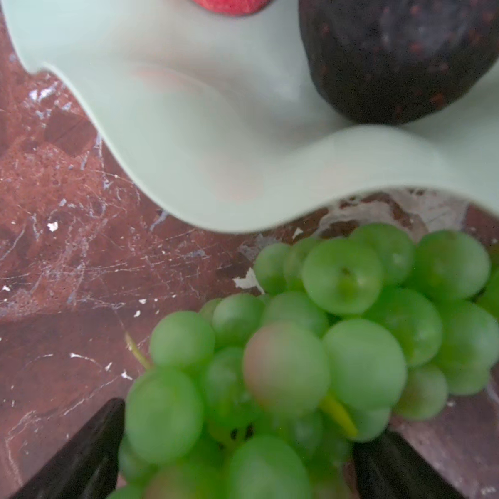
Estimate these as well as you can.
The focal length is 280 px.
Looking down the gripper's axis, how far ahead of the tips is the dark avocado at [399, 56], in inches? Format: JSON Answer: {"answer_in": 0.7}
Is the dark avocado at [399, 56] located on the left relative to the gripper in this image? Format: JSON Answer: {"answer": false}
